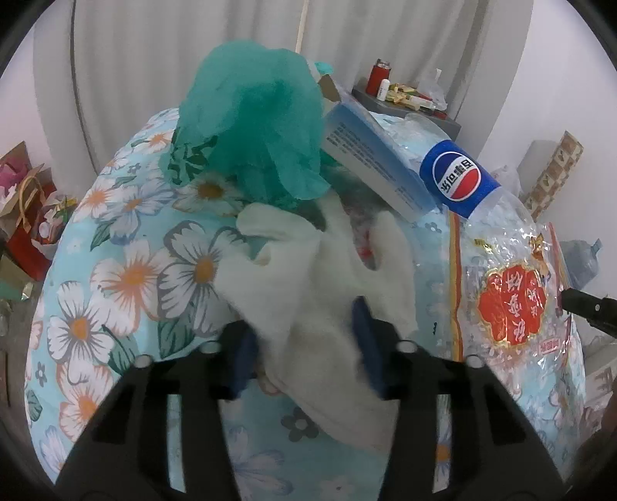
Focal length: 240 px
Are the camera and the surface at 285,103 less than 0.05 m apart? Answer in JSON.
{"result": false}
Estimate the camera's range to the surface at 443,427. I need it in m. Answer in JSON.
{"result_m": 0.082}
Is the surface at 196,209 at less than 0.4 m from the camera? Answer in JSON.
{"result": true}
Check whether the distance from the camera to the surface at 174,237 is below 0.09 m. Answer in JSON.
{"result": false}
Work out how far the surface at 359,438 is from the camera's viewpoint. I need it in m. Answer in JSON.
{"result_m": 0.081}
Estimate the distance from the camera to the surface at 235,421. I need it in m. Answer in JSON.
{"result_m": 0.082}
